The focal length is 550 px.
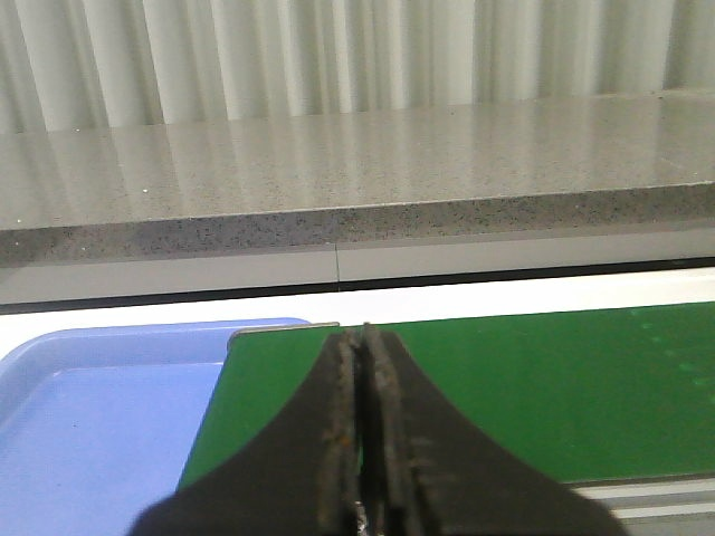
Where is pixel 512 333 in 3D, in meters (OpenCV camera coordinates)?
(0.100, 0.057, 0.358)

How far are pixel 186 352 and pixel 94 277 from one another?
152 millimetres

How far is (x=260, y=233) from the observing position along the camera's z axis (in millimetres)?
528

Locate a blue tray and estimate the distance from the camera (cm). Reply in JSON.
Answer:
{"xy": [102, 424], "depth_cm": 38.9}

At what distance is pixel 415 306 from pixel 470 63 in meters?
0.586

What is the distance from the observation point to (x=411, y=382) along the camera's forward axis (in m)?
0.089

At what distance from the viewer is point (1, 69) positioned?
37.11 inches

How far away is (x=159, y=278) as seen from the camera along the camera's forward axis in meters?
0.543

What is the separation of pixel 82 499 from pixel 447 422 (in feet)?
1.099

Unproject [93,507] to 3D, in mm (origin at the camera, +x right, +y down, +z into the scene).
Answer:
(-154, 153, 324)

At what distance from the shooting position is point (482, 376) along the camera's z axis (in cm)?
32.0

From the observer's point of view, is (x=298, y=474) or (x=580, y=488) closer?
(x=298, y=474)

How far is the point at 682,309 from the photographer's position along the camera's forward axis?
0.371 meters

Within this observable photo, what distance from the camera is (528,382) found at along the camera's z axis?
1.028 feet

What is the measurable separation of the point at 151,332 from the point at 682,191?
1.616 feet

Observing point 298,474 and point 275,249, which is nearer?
point 298,474

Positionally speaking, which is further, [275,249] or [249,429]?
[275,249]

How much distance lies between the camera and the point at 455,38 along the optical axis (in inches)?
37.27
